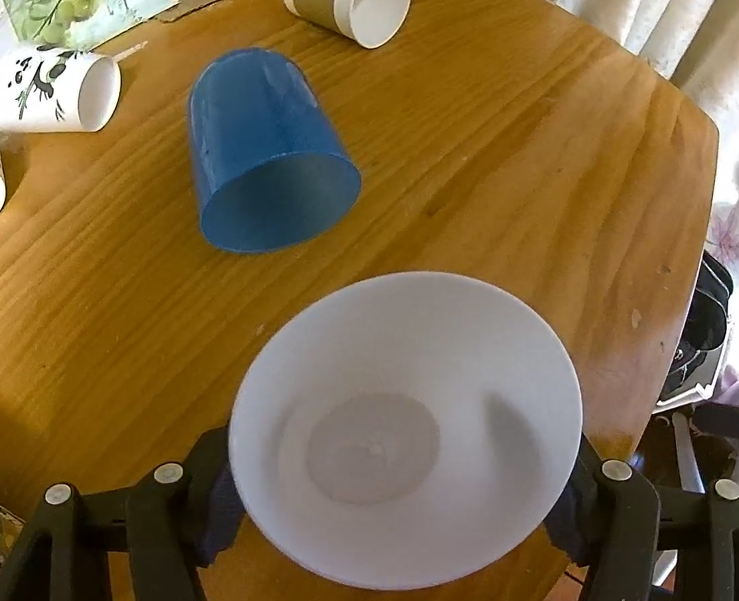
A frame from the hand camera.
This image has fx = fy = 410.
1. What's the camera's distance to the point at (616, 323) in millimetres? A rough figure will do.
197
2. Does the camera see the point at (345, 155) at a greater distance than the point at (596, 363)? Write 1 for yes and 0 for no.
0
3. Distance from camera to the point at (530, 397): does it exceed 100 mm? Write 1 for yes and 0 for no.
0
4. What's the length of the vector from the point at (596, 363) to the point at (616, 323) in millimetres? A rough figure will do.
29
